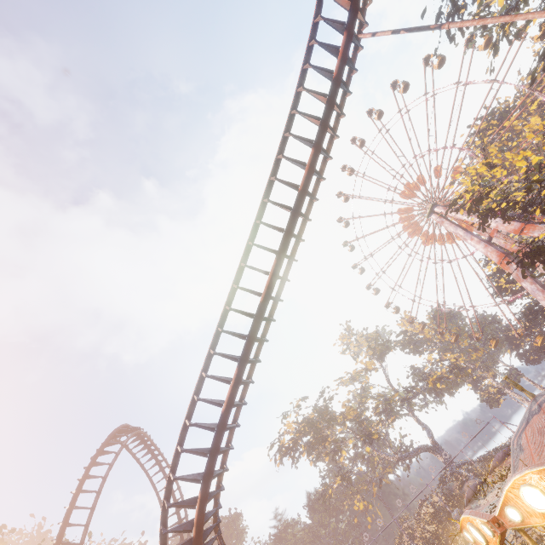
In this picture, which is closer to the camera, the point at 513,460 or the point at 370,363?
the point at 513,460

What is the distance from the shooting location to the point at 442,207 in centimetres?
4044

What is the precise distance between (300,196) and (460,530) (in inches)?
413

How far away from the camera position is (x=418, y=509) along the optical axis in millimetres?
44562

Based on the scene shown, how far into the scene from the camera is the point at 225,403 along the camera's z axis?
10.4m

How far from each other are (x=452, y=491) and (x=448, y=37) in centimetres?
5702

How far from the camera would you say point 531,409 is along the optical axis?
723 cm

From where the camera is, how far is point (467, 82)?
35281mm

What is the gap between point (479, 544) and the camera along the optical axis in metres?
6.04

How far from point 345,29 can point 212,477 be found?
17.5 m

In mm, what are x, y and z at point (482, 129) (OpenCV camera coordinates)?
(43330, -29443, 56250)

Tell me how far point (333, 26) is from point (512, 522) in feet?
49.8

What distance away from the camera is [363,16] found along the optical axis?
10.8m

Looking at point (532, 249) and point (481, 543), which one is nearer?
point (481, 543)

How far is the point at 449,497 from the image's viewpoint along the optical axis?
38.4 metres

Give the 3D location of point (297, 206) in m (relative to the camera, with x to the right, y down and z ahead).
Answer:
(0.97, -2.55, 10.52)

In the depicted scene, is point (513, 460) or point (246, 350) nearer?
point (513, 460)

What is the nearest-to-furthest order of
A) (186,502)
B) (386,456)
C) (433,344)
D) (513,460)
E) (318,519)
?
(513,460) < (186,502) < (386,456) < (318,519) < (433,344)

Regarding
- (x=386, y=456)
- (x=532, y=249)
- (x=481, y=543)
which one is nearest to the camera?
(x=481, y=543)

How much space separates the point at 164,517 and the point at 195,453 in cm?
263

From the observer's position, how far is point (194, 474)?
10312mm

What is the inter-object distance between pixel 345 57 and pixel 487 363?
7900cm

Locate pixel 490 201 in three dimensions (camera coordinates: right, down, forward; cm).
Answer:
(1946, -634, 2428)
